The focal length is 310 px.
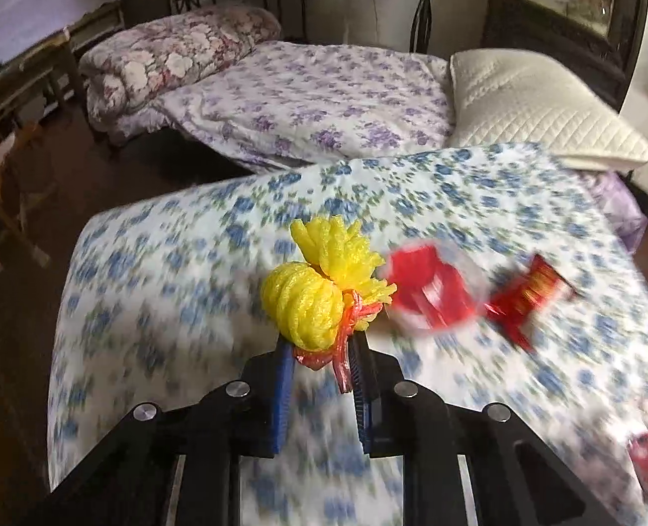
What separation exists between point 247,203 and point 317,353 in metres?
0.14

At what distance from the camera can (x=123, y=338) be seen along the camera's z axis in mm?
154

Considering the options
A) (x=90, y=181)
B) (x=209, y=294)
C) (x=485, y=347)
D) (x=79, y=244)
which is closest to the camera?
(x=485, y=347)

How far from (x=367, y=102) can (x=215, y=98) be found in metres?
0.41

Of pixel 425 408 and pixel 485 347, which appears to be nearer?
pixel 425 408

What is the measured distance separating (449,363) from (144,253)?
8.07 inches

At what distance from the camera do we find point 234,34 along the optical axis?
2.959ft

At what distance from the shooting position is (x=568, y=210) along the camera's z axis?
20.6 centimetres

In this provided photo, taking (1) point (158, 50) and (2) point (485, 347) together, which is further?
(1) point (158, 50)

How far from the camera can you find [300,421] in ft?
0.43

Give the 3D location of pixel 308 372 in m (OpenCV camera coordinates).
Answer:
(-0.008, 0.055, 0.147)

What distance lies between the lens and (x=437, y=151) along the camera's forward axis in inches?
9.93

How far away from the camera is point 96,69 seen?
68.2 cm

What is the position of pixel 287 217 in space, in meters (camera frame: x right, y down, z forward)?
(-0.025, -0.031, 0.206)

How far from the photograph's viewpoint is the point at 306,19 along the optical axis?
1231 millimetres

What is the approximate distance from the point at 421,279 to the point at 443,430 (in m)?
0.09

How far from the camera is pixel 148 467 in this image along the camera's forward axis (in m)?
0.05

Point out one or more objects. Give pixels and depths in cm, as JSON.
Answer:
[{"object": "blue-flowered cloth", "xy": [163, 264], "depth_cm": 18.4}, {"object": "red snack wrapper", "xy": [529, 292], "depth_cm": 14.3}]
